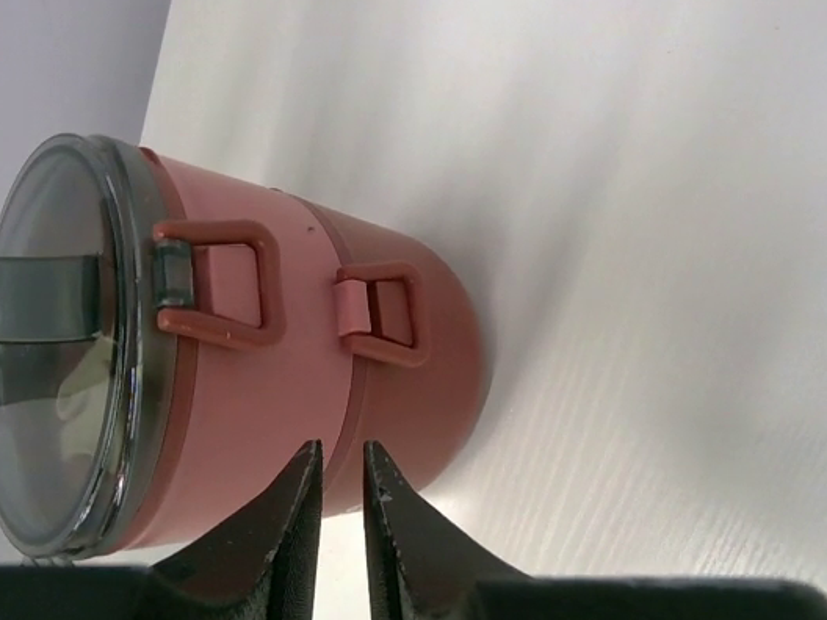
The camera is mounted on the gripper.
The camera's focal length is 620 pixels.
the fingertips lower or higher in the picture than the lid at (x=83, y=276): Lower.
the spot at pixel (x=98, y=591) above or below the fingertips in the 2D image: Below.
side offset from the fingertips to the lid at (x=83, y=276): Left 0.069 metres.
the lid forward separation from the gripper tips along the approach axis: 0.045 metres.
